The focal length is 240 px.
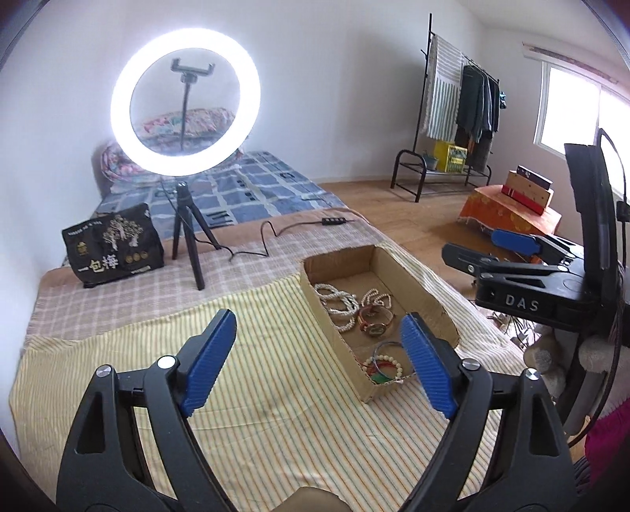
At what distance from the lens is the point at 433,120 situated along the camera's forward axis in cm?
159.9

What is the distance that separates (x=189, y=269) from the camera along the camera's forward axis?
46.3cm

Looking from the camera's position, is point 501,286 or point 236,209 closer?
point 501,286

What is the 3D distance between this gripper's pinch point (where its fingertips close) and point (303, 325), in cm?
26.0

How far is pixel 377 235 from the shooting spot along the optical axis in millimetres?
630

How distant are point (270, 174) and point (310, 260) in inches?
31.00

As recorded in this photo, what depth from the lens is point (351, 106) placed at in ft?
5.433

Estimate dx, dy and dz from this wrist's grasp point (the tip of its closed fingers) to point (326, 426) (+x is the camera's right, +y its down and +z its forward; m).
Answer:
(0.013, 0.183, 0.109)

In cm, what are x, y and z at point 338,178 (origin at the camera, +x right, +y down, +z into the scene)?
(18.5, -59.3, 199.2)

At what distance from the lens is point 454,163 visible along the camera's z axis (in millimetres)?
1895

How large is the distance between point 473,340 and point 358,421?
0.264m

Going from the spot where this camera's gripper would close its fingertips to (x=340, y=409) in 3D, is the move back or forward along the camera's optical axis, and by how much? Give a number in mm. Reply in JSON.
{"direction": "forward", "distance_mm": 130}

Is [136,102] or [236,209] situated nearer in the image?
[136,102]

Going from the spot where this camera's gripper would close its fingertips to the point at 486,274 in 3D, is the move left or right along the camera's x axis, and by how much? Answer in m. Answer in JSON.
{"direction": "right", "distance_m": 0.095}

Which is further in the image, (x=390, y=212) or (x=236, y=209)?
(x=390, y=212)

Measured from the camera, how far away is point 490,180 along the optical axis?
2378 mm

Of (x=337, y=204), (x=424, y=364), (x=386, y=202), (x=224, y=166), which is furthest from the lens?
(x=386, y=202)

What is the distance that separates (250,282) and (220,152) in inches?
9.66

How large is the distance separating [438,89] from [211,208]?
1.884m

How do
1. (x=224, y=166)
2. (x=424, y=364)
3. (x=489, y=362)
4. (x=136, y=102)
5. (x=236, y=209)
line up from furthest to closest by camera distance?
(x=224, y=166) → (x=236, y=209) → (x=489, y=362) → (x=136, y=102) → (x=424, y=364)

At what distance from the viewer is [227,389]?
0.876 feet

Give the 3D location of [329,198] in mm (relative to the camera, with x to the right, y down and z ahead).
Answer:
(50, -183, 874)

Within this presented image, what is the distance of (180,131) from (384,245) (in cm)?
50.6

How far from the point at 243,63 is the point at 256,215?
0.476 metres

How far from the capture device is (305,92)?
1461 mm

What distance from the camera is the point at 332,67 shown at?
141.2 cm

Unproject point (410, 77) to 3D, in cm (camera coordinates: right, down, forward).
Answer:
(85.4, -155.9, 168.3)
